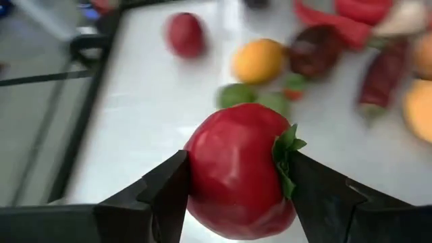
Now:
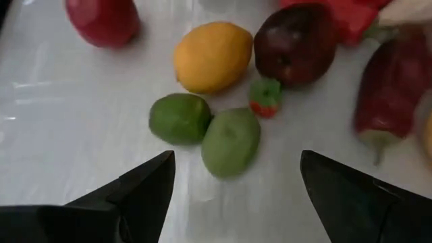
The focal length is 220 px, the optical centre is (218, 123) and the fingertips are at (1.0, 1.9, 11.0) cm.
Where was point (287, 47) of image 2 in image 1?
[307, 54]
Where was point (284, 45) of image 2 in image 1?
[306, 52]
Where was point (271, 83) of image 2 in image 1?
[297, 76]
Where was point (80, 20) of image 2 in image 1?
[175, 40]
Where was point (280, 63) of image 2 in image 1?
[304, 63]
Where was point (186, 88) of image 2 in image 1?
[241, 80]
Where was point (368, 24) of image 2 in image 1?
[364, 36]
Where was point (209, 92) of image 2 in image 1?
[256, 82]
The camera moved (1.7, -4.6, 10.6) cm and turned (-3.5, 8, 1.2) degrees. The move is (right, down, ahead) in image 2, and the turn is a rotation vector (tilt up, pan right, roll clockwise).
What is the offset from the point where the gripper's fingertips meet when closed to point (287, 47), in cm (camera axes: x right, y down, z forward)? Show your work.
Match in image 1: (307, 54)
Lens distortion: small, but there's too little parallax to triangulate reliably
Estimated depth ≈ 16.4 cm
Right of the camera = (x - centre x) · depth / focal length = (287 - 218) · 16.4 / 220 = 5.1 cm
Down from the camera = (y - centre y) · depth / focal length = (47 - 123) · 16.4 / 220 = -5.7 cm
Offset = (right, down, depth) - fingertips = (5.1, -5.7, 16.4) - (1.0, 1.9, 11.0) = (4.1, -7.6, 5.4) cm
Between the fingers? no
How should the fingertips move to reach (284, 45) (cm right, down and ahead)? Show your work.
Match in image 1: (306, 52)
Lens distortion: small, but there's too little parallax to triangulate reliably
Estimated depth ≈ 16.4 cm
Right of the camera = (x - centre x) · depth / focal length = (284 - 218) · 16.4 / 220 = 4.9 cm
Down from the camera = (y - centre y) · depth / focal length = (45 - 123) · 16.4 / 220 = -5.8 cm
Offset = (right, down, depth) - fingertips = (4.9, -5.8, 16.4) - (1.0, 1.9, 11.0) = (3.9, -7.7, 5.4) cm
Between the fingers? no
